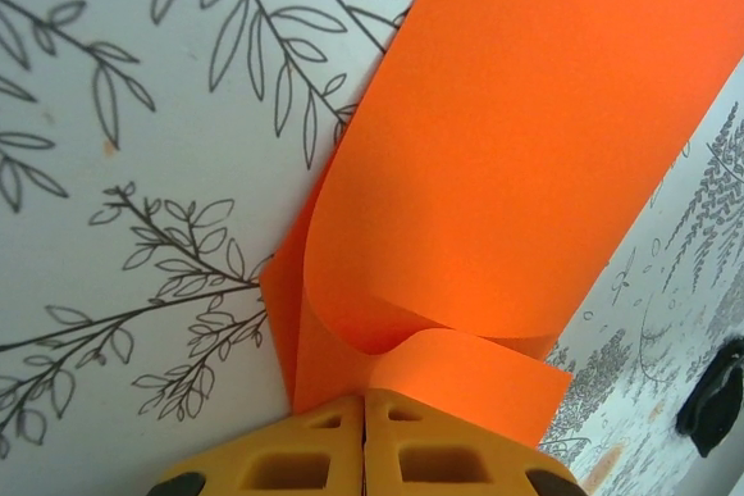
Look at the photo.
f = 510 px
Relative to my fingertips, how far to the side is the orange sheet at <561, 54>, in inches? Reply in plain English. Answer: The side offset from the fingertips to the orange sheet at <561, 54> works out to 1.3 in right.
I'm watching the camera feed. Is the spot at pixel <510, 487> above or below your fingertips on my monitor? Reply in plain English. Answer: In the photo, the spot at pixel <510, 487> is below the fingertips.
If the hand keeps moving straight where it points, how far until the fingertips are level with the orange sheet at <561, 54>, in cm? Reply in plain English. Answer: Moving straight along its axis, the tool tip reaches the level of the orange sheet at <561, 54> after 1.9 cm.
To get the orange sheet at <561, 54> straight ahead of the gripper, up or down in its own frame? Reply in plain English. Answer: In gripper coordinates, the vertical direction toward the orange sheet at <561, 54> is up.
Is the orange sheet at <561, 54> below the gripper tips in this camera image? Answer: No.
